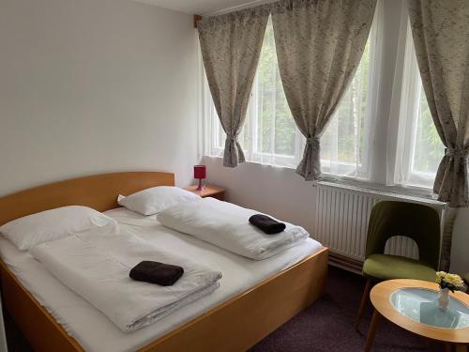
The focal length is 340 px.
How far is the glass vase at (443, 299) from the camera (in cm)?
173.5
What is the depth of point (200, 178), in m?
3.713
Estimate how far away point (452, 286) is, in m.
1.689
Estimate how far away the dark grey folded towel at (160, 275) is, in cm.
175.8
